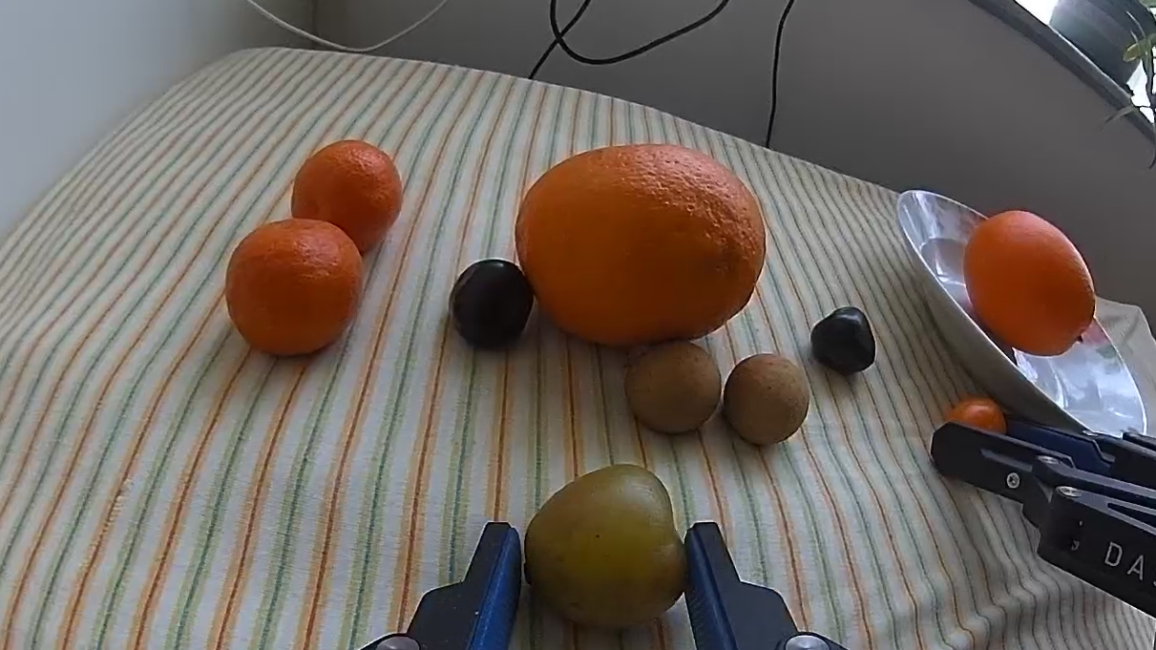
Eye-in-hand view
Q: How much jaw opening does the yellow-green fruit at (605,561) require? Report lengths in centimeters. Round it.
A: 3 centimeters.
Q: How far away does the yellow-green fruit at (605,561) sit from the point where this was shot? Report lengths in centimeters. Round it.
A: 11 centimeters.
Q: depth from camera for the striped cloth
Report lengths in centimeters. Round it.
A: 9 centimeters.
